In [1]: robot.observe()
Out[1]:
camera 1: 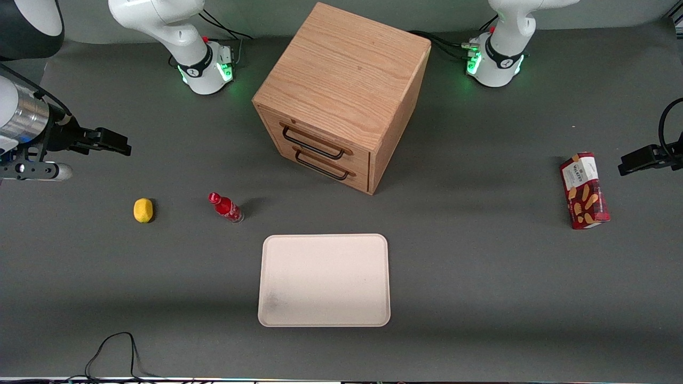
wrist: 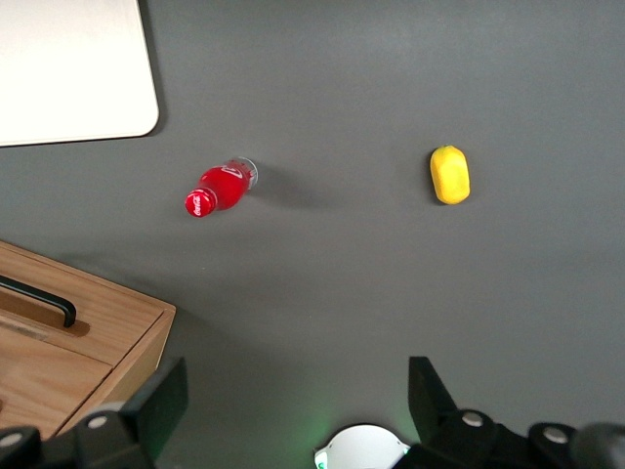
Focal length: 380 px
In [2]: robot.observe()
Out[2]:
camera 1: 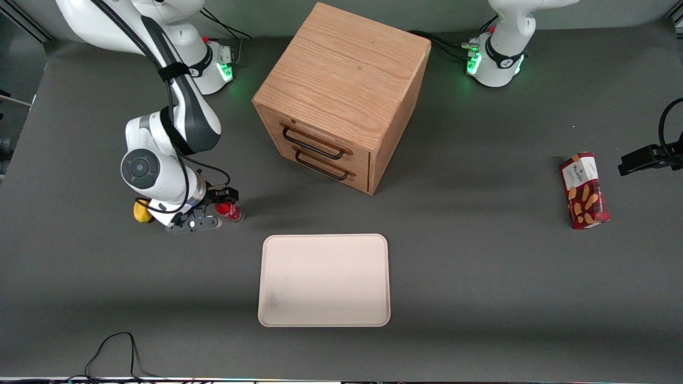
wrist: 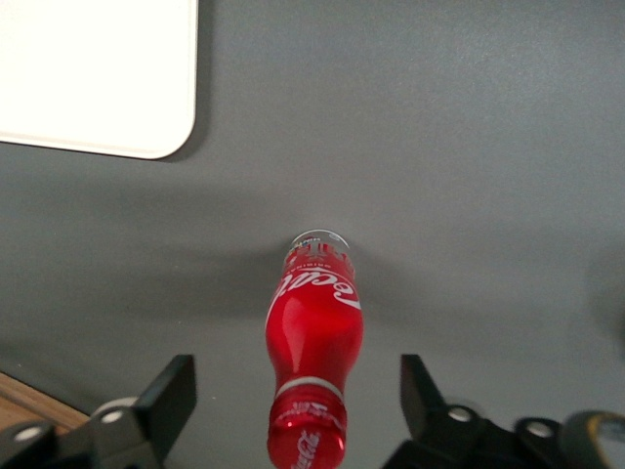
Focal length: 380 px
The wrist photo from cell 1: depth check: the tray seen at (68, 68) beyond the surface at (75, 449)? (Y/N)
Y
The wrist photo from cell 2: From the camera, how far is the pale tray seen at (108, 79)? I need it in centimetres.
25.8
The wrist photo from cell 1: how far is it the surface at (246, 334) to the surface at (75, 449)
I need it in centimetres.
56.0
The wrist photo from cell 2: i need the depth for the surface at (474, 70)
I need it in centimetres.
25.8
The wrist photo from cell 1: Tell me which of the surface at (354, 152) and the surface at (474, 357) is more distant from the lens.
surface at (474, 357)
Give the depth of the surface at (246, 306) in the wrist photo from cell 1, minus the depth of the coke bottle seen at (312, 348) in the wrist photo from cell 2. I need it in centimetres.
45.7
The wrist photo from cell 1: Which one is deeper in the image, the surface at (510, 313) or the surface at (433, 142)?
surface at (510, 313)
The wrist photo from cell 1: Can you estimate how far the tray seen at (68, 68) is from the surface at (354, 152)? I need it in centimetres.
40.5
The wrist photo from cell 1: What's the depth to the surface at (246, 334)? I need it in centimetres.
63.2
